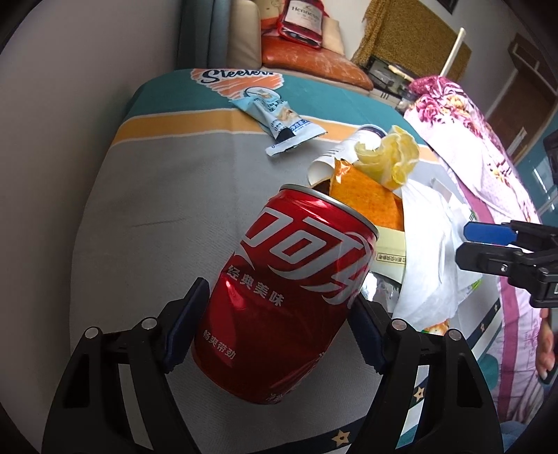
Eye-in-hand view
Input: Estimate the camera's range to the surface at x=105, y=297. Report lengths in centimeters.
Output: The surface at x=105, y=297 sits about 12.0 cm away.
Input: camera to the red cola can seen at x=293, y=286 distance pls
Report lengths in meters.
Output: Somewhere near 0.076 m.
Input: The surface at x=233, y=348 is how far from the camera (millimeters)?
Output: Roughly 73 mm.
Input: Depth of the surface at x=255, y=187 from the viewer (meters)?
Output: The camera is 0.199 m from the surface at x=255, y=187.
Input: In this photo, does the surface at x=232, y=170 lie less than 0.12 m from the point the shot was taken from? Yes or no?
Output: no
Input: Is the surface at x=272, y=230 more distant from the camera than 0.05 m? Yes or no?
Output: yes
